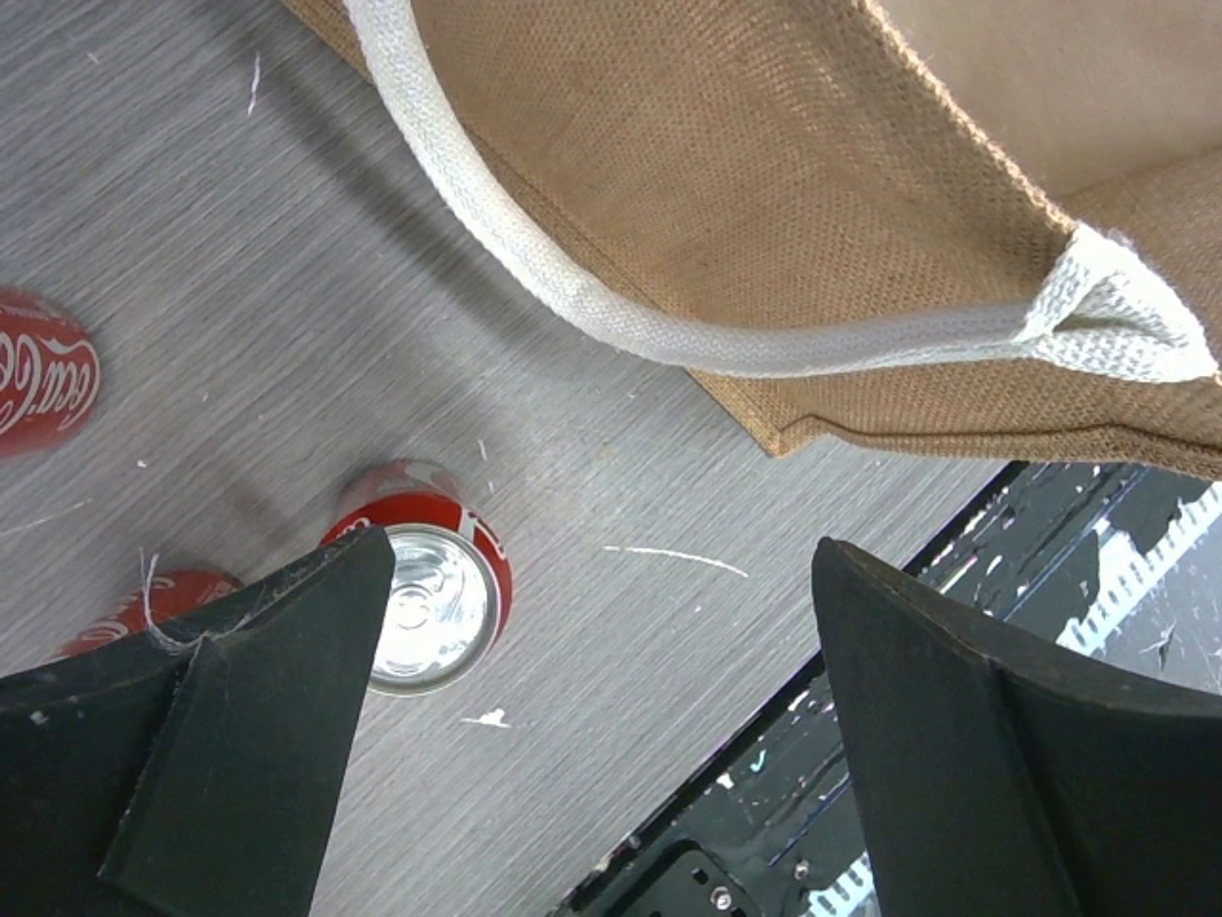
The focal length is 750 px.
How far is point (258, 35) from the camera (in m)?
0.295
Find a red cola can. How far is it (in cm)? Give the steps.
Location: (48, 358)
Endpoints: (49, 302), (49, 446)
Apparent size = 446 - 302 = 144 px
Physical size: about 5.1 cm
Distance from the camera = focal length * physical size / apparent size = 750 * 5.1 / 144 = 26.6 cm
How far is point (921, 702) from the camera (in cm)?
9.9
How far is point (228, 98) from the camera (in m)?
0.294
